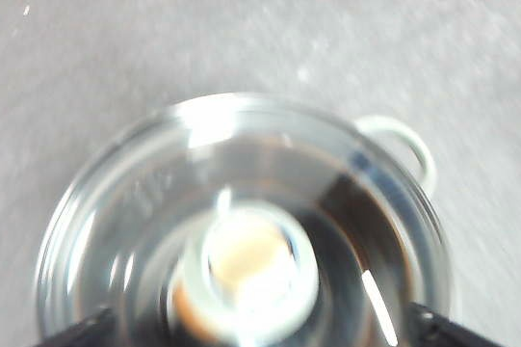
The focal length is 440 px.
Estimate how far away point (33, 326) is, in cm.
38.1
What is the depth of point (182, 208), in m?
0.30
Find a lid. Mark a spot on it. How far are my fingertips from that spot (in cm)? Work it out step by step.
Where the fingertips would meet: at (265, 336), depth ≈ 12.3 cm
Lid: at (257, 244), depth ≈ 20.7 cm
Ahead = object depth − fingertip depth = 20.7 − 12.3 = 8.4 cm
Right of the fingertips ≈ -0.3 cm
Down from the fingertips ≈ -2.3 cm
Total distance = √(ahead² + right² + down²) = √(8.4² + (-0.3)² + (-2.3)²) = 8.7 cm
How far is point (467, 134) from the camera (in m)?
0.44
